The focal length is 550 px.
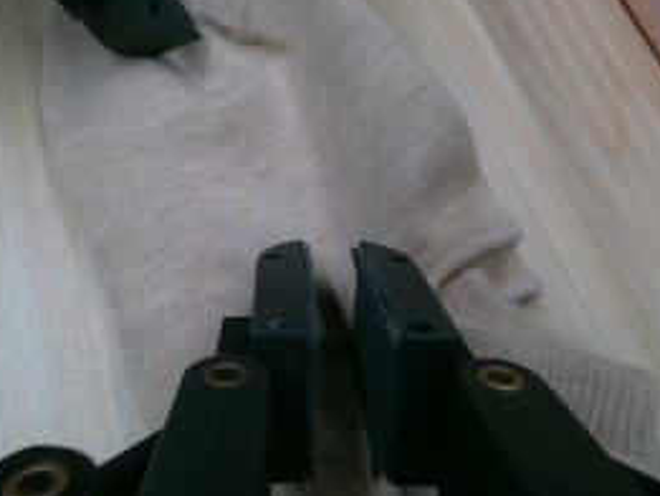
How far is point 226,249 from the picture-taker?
9.8 cm

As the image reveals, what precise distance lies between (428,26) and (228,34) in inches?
2.14

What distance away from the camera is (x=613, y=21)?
16.0 centimetres

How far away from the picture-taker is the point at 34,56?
13.2 centimetres

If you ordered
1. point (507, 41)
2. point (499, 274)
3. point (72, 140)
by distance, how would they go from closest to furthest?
point (499, 274), point (72, 140), point (507, 41)

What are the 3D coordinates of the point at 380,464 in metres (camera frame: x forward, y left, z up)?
(0.077, -0.007, -0.030)

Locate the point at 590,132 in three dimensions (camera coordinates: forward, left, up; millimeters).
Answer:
(145, -65, 29)

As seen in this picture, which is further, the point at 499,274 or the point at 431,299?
the point at 499,274

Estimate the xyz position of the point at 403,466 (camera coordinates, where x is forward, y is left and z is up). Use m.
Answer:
(0.074, -0.010, -0.029)

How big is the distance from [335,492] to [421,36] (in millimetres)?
117

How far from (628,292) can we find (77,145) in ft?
0.42

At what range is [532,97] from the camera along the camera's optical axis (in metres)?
0.15

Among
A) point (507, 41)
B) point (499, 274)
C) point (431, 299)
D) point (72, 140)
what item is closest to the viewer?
point (431, 299)

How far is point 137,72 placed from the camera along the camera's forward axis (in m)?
0.13

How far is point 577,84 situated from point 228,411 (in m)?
0.13

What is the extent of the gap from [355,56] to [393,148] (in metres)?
0.03

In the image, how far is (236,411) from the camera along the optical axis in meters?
0.06

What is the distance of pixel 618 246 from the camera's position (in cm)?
13.3

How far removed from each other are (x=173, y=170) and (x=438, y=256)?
0.198ft

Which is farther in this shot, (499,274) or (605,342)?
(605,342)

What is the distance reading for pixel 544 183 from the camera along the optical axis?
13.7cm

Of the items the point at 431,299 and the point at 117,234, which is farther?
the point at 117,234

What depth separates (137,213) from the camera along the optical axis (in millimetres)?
116
